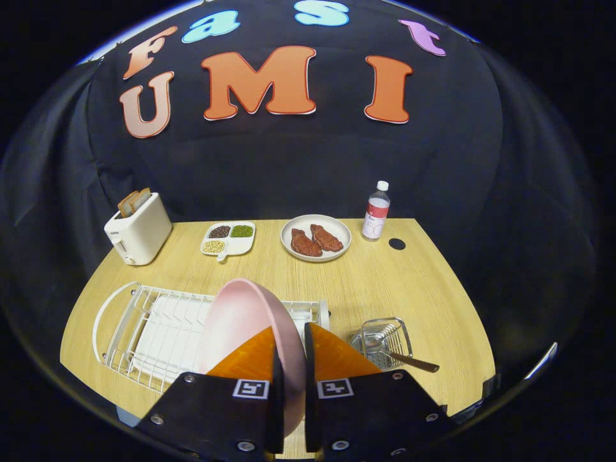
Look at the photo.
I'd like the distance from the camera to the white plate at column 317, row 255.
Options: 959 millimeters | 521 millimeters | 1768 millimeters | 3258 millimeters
521 millimeters
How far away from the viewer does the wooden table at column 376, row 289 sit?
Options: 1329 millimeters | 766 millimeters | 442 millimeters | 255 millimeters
442 millimeters
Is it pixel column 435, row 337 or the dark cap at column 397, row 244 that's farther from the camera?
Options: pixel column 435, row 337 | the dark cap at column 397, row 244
the dark cap at column 397, row 244
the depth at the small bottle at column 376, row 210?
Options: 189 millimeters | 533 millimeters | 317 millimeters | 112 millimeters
533 millimeters
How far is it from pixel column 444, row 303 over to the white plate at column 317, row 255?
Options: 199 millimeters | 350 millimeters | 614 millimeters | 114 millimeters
350 millimeters
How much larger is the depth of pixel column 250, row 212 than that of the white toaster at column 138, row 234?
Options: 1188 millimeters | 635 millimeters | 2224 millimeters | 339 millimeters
339 millimeters
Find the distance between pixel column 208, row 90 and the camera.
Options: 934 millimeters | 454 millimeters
454 millimeters
